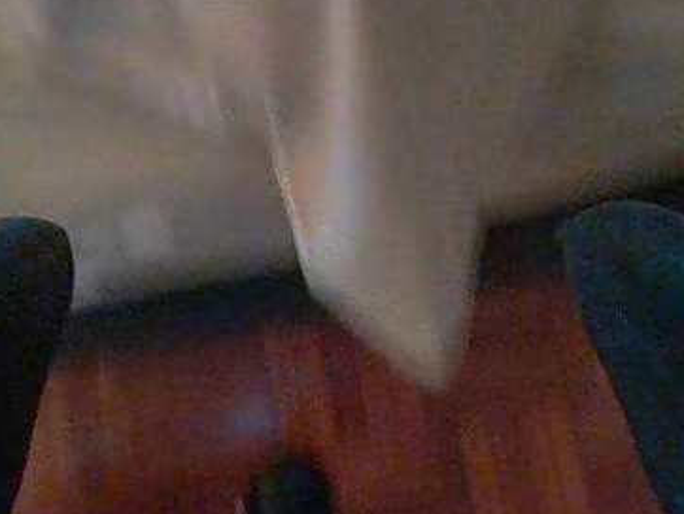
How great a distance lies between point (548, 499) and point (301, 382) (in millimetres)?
237

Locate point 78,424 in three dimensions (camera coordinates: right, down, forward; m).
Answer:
(-0.233, 0.147, 0.677)

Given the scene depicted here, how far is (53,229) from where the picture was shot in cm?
9.8

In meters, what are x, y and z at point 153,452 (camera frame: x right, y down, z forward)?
(-0.165, 0.171, 0.676)

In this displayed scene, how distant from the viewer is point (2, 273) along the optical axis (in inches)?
3.14

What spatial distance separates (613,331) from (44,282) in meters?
0.070

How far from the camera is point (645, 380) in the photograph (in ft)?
0.284

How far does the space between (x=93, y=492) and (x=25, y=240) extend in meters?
0.646

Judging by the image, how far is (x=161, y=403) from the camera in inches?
26.75

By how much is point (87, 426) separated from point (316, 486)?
0.685ft

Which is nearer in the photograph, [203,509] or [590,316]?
[590,316]

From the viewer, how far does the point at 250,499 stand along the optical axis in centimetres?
67.4

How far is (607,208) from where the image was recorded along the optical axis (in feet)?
0.318

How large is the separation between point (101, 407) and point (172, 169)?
17.91 inches

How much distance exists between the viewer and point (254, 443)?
679mm

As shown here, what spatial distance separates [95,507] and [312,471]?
19.2 cm

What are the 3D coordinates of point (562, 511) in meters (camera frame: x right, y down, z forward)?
(0.191, 0.218, 0.675)

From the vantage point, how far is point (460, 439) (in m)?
0.679

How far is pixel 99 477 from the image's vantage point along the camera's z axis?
0.674m
